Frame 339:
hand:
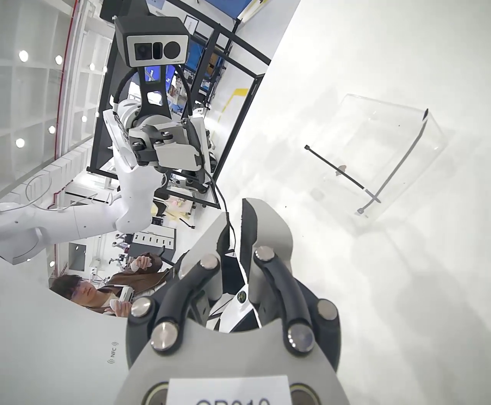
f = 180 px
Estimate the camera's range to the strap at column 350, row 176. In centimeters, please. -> 20.4 cm
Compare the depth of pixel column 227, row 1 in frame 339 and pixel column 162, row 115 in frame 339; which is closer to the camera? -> Pixel column 162, row 115 in frame 339
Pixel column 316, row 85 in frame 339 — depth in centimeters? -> 29.7 cm
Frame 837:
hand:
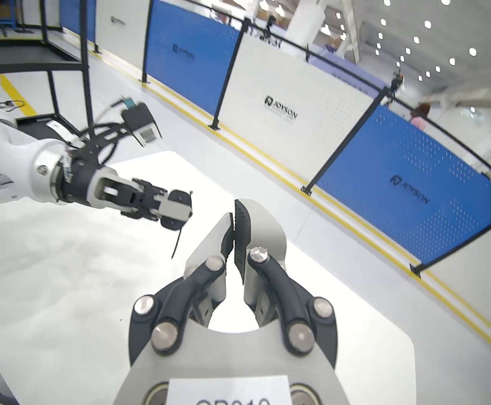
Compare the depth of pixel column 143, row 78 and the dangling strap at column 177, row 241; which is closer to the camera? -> The dangling strap at column 177, row 241
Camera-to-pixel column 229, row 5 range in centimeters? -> 369.2 cm
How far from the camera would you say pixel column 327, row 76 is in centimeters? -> 146.7 cm
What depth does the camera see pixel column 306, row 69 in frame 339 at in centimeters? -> 32.6 cm
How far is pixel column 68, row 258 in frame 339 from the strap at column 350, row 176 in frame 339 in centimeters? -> 486.4 cm
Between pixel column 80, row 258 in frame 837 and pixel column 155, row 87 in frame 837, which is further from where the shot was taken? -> Pixel column 155, row 87 in frame 837
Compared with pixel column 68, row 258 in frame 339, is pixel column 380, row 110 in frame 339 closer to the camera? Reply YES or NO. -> YES
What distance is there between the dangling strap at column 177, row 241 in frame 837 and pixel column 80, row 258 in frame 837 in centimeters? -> 17.1 cm
